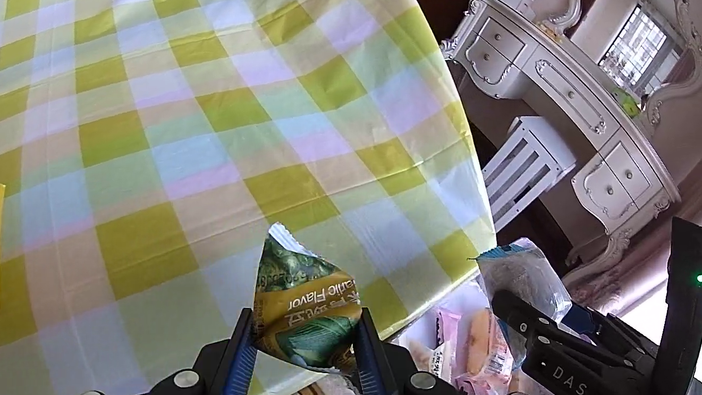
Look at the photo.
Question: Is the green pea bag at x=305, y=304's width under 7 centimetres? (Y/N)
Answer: Y.

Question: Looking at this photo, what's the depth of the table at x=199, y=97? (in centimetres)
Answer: 27.4 centimetres.

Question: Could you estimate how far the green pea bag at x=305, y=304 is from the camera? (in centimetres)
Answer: 10.7 centimetres.

